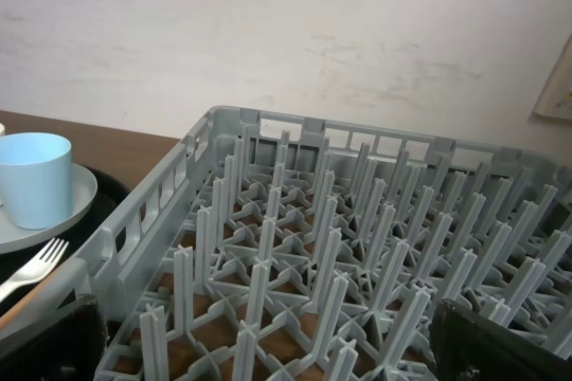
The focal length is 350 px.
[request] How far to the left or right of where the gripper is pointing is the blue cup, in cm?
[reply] 23.9 centimeters to the left
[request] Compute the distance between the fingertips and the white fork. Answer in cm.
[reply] 31.0 centimeters
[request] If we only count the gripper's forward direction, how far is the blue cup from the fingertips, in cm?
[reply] 23.4 centimeters
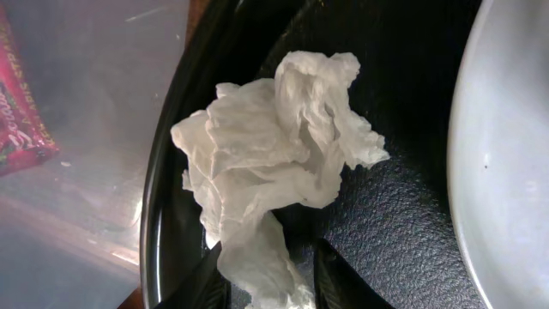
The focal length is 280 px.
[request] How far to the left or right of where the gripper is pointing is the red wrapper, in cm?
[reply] 12.8 centimeters to the left
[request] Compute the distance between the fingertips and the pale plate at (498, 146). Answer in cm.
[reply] 7.5 centimeters
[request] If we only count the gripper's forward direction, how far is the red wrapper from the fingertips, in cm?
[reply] 6.1 centimeters
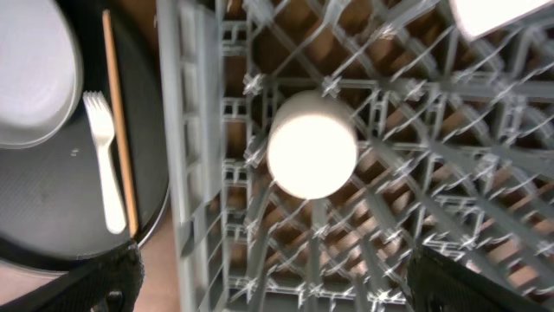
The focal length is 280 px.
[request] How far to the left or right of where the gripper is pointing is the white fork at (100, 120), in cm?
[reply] 19.0 centimeters to the left
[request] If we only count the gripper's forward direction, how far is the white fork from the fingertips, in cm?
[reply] 21.8 centimeters
